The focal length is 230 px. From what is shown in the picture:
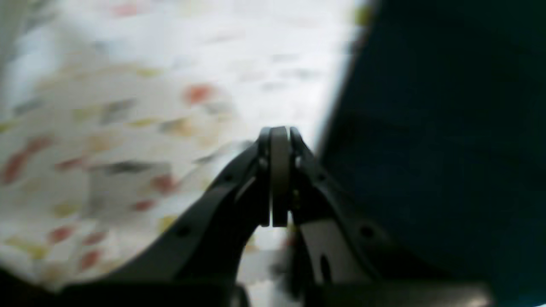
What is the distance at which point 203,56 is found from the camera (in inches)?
5.48

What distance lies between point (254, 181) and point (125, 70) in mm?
112

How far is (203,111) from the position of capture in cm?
14.2

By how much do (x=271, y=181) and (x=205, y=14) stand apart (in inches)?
4.35

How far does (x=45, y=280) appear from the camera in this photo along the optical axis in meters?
0.131

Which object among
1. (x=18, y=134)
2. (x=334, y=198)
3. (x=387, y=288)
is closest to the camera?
(x=387, y=288)

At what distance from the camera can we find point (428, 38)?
149mm

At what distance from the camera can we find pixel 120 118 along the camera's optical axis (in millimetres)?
139

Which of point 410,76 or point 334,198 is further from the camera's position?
point 410,76

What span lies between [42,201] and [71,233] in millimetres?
25

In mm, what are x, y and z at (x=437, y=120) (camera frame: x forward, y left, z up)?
(156, -108, 24)

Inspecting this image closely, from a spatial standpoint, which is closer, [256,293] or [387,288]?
[387,288]

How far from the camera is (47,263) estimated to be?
0.436ft

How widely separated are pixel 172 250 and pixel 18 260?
147 millimetres

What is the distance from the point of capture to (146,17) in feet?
0.442

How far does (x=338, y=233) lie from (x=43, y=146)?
0.559ft

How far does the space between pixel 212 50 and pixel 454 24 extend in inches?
6.16

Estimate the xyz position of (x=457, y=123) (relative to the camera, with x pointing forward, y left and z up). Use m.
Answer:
(0.157, -0.123, 0.022)

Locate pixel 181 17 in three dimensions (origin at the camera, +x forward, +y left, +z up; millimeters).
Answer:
(136, 57, 82)

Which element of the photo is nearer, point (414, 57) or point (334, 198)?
point (334, 198)

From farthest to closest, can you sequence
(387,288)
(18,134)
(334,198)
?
(18,134) → (334,198) → (387,288)

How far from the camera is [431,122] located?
15.5cm

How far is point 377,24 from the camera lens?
0.476 feet
